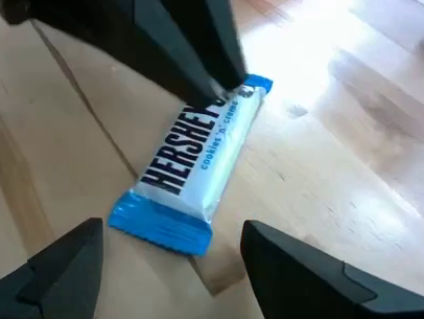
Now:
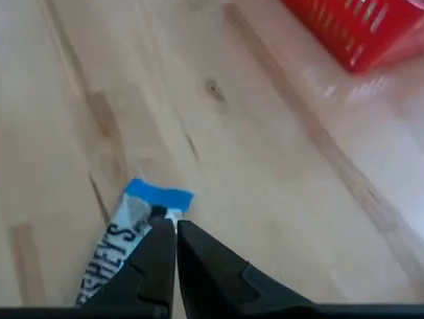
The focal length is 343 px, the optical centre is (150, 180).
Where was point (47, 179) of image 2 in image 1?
out of view
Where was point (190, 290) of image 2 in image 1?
on the gripper
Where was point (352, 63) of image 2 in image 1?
out of view
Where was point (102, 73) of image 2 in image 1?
out of view
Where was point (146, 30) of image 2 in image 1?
out of view
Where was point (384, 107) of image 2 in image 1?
out of view
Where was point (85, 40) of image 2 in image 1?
out of view
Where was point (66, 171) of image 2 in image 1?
out of view
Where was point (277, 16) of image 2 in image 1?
out of view
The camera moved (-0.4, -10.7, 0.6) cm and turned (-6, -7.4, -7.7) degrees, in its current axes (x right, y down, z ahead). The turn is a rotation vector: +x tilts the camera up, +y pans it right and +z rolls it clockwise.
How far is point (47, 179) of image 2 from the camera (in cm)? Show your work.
In image 1: out of view, so can't triangulate
Depth by eye ≈ 16.9 cm
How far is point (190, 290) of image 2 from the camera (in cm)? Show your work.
In image 1: it moves with the camera, so can't triangulate
Depth by eye ≈ 8.8 cm
